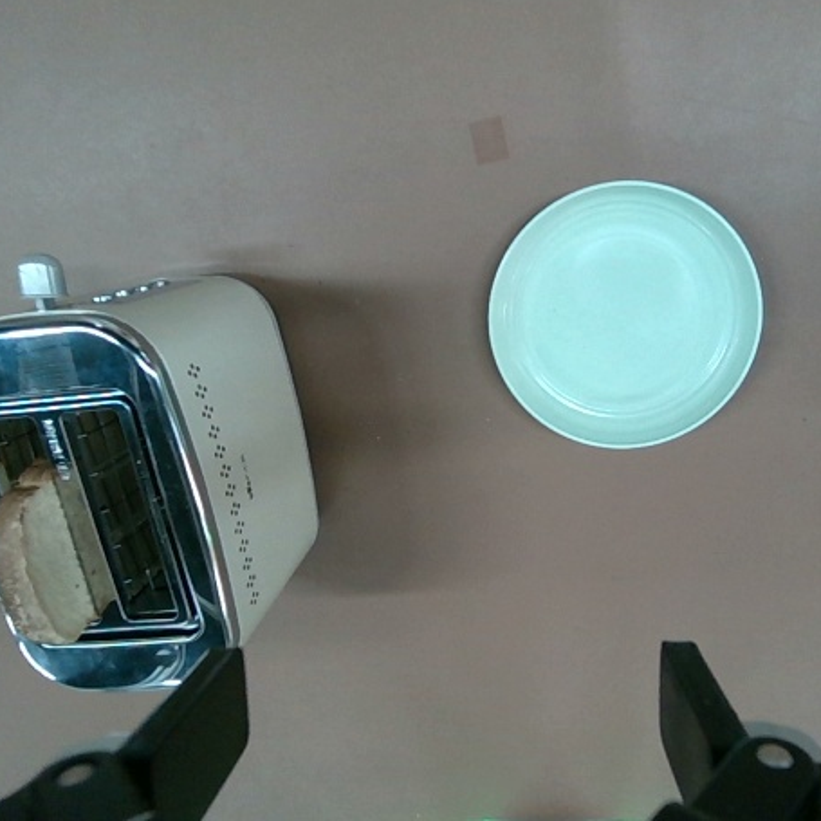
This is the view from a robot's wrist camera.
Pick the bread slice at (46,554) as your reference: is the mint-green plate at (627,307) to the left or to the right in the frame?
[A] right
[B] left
[A]
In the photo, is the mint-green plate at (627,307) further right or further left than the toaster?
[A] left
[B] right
[B]
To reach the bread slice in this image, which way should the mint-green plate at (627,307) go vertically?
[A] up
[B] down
[B]
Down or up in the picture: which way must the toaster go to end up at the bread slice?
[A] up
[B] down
[B]
